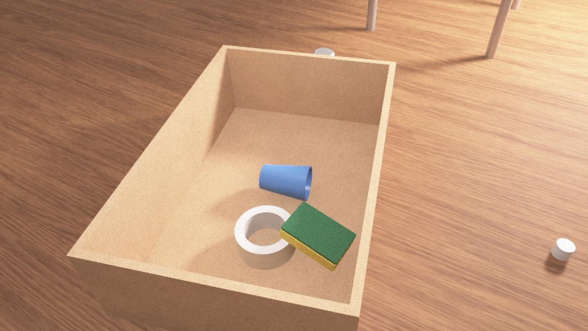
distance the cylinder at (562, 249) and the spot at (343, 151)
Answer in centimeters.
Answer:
46.0 centimeters
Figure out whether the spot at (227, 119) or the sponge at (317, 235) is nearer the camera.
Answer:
the sponge at (317, 235)
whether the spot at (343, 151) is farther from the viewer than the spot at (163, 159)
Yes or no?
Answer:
yes
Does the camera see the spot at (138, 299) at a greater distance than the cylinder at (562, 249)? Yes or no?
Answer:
no
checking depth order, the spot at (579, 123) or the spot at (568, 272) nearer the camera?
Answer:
the spot at (568, 272)
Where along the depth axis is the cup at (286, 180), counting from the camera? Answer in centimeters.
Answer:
82.8 centimeters
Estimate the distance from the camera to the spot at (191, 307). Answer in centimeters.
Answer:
60.5 centimeters
